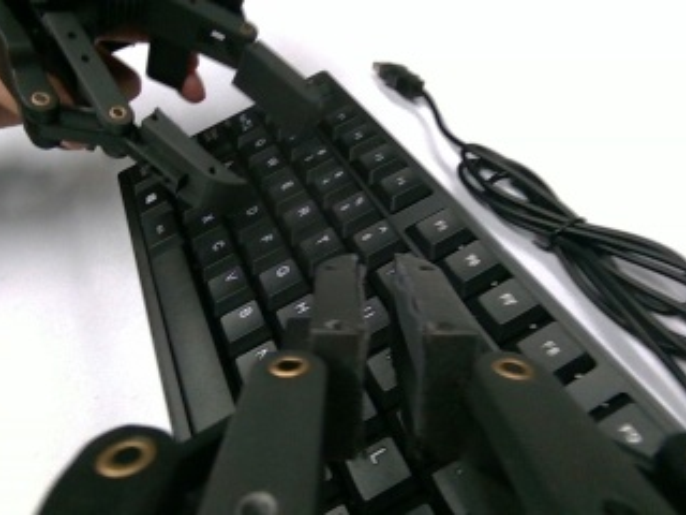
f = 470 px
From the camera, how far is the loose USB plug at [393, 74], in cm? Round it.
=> 26cm.
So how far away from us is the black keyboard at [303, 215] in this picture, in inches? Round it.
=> 8in.
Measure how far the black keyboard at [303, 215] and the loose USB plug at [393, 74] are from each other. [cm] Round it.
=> 12cm.
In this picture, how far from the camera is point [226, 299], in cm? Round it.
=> 18cm.
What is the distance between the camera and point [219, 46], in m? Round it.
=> 0.20m.
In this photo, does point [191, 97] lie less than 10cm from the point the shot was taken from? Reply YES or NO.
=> NO.
